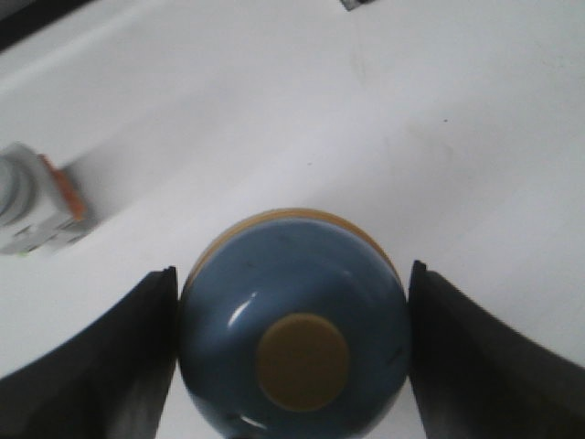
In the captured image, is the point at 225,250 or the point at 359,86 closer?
the point at 225,250

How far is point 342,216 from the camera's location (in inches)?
9.36

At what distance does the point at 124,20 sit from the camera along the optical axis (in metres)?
0.258

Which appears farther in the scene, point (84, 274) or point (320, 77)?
point (320, 77)

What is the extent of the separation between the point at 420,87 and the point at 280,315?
202 mm

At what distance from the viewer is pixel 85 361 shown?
0.076 m

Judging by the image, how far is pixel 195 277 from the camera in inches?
4.22

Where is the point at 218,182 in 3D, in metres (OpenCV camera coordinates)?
(-0.040, -0.009, 0.239)

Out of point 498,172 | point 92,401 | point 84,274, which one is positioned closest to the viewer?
point 92,401

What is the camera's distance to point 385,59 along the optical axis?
10.24 inches

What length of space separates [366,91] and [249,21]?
79 millimetres

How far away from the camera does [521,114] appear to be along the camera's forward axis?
0.256 metres

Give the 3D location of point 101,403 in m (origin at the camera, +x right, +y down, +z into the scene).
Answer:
(-0.033, 0.035, 0.078)

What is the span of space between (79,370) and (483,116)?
0.242 m

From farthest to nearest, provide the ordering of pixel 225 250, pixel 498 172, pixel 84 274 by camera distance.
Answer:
pixel 498 172 > pixel 84 274 > pixel 225 250

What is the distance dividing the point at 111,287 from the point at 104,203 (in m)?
0.043

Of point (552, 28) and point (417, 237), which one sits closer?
point (417, 237)

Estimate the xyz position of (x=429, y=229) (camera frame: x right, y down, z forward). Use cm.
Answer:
(7.2, 1.6, 23.8)

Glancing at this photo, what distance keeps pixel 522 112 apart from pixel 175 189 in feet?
0.648

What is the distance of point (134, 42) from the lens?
0.837 feet

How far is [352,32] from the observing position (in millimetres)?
263

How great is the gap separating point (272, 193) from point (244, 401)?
0.152 metres

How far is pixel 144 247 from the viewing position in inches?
8.99
